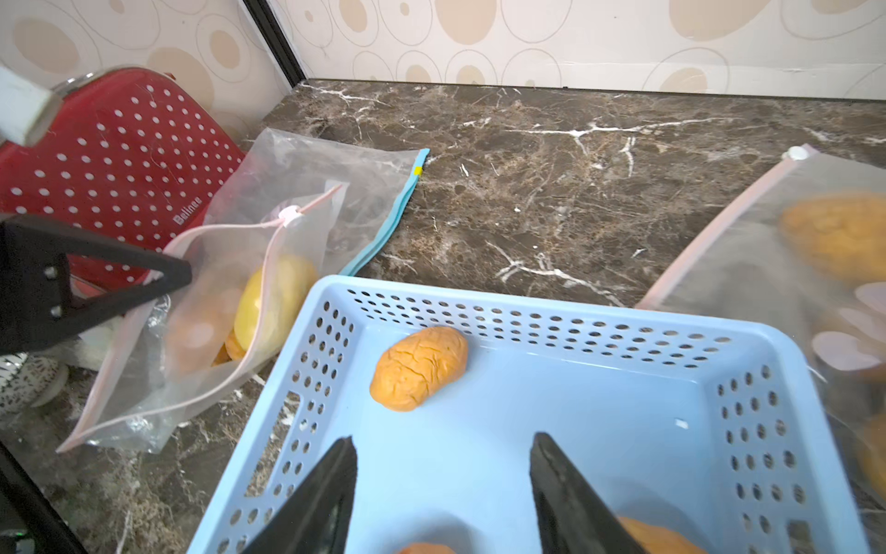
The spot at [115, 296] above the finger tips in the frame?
Yes.
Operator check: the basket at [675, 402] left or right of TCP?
Right.
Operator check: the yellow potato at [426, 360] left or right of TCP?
Left.
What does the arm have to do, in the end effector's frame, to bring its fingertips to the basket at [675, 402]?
Right 7.2 inches, then down 4.1 inches, then forward 4.5 inches.
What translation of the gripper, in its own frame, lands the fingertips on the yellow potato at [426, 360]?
Left 0.6 inches, then down 3.1 inches, then forward 5.1 inches.
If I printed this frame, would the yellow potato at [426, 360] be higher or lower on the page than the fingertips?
Higher.
